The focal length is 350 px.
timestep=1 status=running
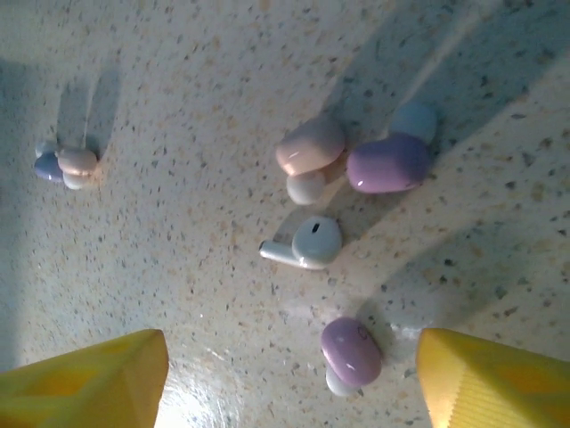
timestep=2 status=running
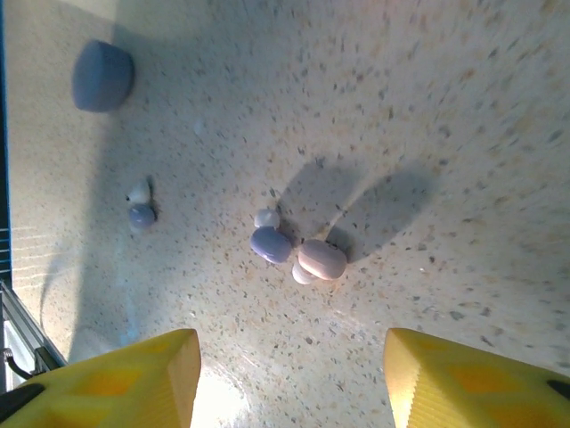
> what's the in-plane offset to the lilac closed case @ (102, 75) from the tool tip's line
0.129 m to the left and 0.055 m up
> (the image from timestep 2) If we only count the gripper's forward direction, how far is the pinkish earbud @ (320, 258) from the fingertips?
0.053 m
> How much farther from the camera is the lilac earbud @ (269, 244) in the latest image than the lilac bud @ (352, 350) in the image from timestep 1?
0.055 m
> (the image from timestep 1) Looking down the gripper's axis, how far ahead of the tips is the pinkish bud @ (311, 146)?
0.030 m
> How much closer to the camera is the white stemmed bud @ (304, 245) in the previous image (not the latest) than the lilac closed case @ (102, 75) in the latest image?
0.130 m
